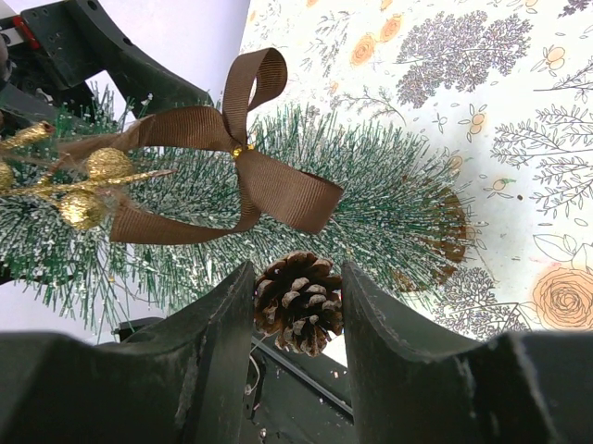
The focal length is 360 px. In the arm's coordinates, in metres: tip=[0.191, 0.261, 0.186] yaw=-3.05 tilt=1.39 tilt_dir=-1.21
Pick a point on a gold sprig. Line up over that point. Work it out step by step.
Gold sprig: pixel (88, 181)
Where the gripper would land: (295, 273)
Gap right in the image ~ -0.008 m
Gap up in the image ~ 0.022 m
Image right, in the arm's axes = (cos(yaw), sin(yaw)) = (cos(-3.05), sin(-3.05)) = (-0.996, -0.091)
Image up, in the arm's axes = (-sin(yaw), cos(yaw)) = (0.091, -0.996)
Move = gap right * image right + gap up * image up = -0.008 * (-0.996, -0.091) + 0.022 * (0.091, -0.996) = (0.010, -0.021) m
Target = tip + move = (0.191, 0.261) + (0.010, -0.021) = (0.201, 0.240) m
Length of the move = sqrt(0.010**2 + (-0.021)**2) = 0.023 m
Lined up to begin with (within 0.02 m)? 0.023 >= 0.02, so no
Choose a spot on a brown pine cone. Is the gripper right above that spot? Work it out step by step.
Brown pine cone: pixel (297, 301)
Where the gripper would land: (295, 273)
Gap right in the image ~ 0.006 m
Gap up in the image ~ -0.013 m
Image right, in the arm's axes = (cos(yaw), sin(yaw)) = (cos(-3.05), sin(-3.05)) = (-0.996, -0.091)
Image up, in the arm's axes = (-sin(yaw), cos(yaw)) = (0.091, -0.996)
Move = gap right * image right + gap up * image up = 0.006 * (-0.996, -0.091) + (-0.013) * (0.091, -0.996) = (-0.007, 0.012) m
Target = tip + move = (0.191, 0.261) + (-0.007, 0.012) = (0.184, 0.273) m
Length of the move = sqrt((-0.007)**2 + 0.012**2) = 0.014 m
Lined up (within 0.02 m)? 0.014 < 0.02, so yes
